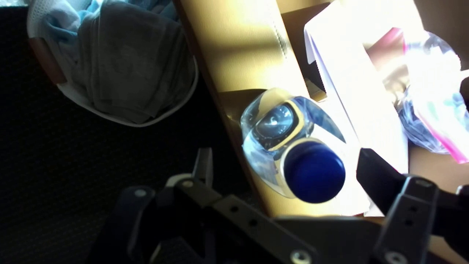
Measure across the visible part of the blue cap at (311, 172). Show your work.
Real size ~ 2.8 cm
Edge pixels: (292, 192), (333, 151)
Size in pixels = sqrt((333 - 292)**2 + (192 - 151)**2) = 58 px
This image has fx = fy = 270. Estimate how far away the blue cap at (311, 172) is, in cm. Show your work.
Depth = focal length * real size / size in pixels = 270 * 2.8 / 58 = 13.0 cm
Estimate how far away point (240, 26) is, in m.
0.29
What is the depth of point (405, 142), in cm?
48.0
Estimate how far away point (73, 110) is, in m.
0.80
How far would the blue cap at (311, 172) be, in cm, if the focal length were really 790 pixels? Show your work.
Depth = focal length * real size / size in pixels = 790 * 2.8 / 58 = 38.1 cm
